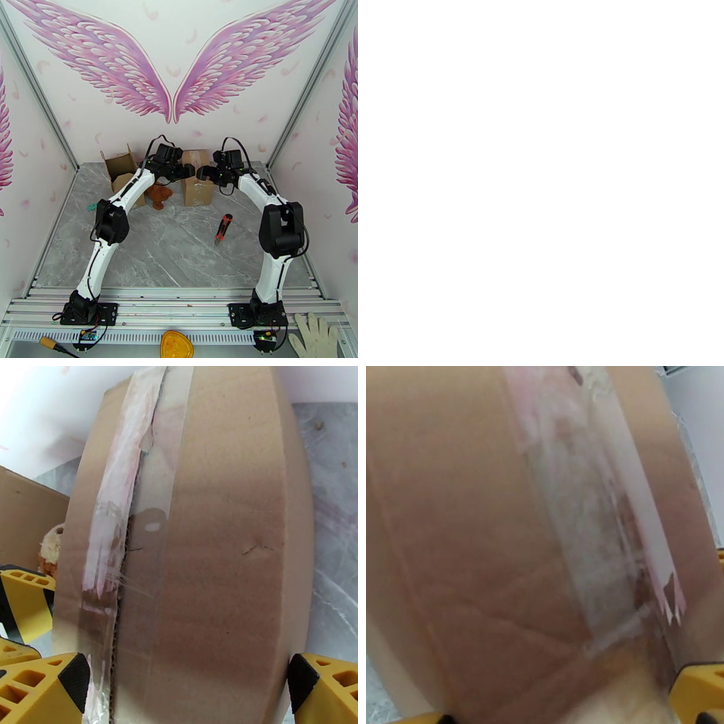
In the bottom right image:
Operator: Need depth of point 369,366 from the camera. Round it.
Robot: About 7 centimeters
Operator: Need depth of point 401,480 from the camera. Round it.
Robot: About 8 centimeters
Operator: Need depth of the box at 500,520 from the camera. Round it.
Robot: About 9 centimeters
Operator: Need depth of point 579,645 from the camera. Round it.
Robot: About 10 centimeters
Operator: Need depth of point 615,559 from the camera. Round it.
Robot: About 11 centimeters
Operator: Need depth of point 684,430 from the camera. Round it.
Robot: About 50 centimeters
